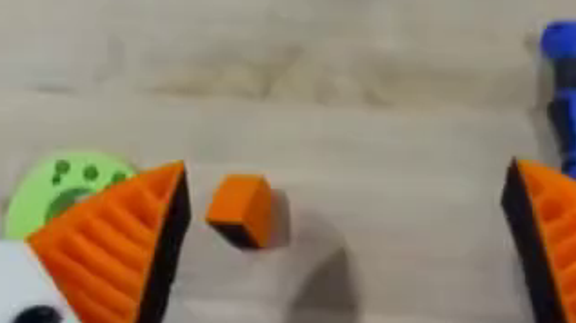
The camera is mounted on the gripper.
Which is nearer in depth, the spot at (235, 209) or the spot at (382, 302)? Use a full sentence.

Measured from the camera, the closer of the spot at (235, 209) and the spot at (382, 302) is the spot at (235, 209).

Depth of the spot at (6, 216) from the viewer? Answer in cm. Use a full sentence.

From the viewpoint of this photo, the spot at (6, 216) is 44.8cm away.

Depth estimate for the spot at (193, 31), please. Answer in cm. Tell me briefly.

The camera is separated from the spot at (193, 31) by 47.7cm.

what is distance of the spot at (469, 204) to the camera
Answer in cm. Tell me briefly.

The scene depth at the spot at (469, 204) is 41.6cm.

i need the depth for the spot at (240, 88)
Answer in cm. Use a full sentence.

Along the camera's viewing axis, the spot at (240, 88) is 45.9cm out.

